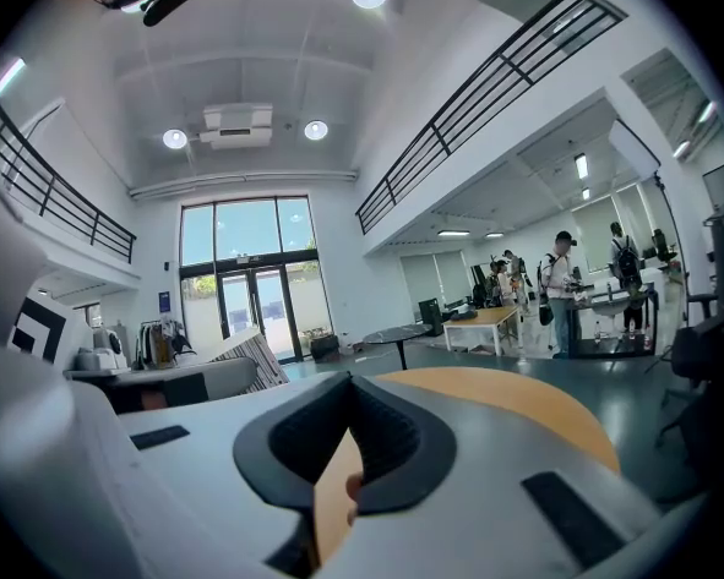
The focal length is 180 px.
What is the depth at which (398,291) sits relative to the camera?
198.71 inches

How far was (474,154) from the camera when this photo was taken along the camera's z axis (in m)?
1.723

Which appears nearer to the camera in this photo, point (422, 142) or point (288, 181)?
point (422, 142)

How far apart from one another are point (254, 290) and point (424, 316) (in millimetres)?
4350

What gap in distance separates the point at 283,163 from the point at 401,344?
4878mm

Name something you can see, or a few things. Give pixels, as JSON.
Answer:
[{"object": "blue sign", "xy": [164, 299]}]

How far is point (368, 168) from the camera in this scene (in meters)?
4.068

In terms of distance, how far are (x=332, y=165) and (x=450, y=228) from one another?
139.01 inches

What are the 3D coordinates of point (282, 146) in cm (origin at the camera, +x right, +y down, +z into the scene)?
(-201.7, -370.7, 379.9)

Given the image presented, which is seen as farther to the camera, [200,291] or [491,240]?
[491,240]

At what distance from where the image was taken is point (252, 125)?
257.9cm

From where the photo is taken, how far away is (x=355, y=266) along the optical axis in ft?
15.361

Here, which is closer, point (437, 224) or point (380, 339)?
point (380, 339)

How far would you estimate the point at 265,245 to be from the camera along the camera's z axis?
409.8cm

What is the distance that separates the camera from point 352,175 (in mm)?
4596

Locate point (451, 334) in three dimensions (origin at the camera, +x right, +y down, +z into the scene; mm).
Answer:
(2119, 1073, 4105)

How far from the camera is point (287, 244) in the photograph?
4.319 m

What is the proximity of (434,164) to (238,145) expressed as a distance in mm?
3990
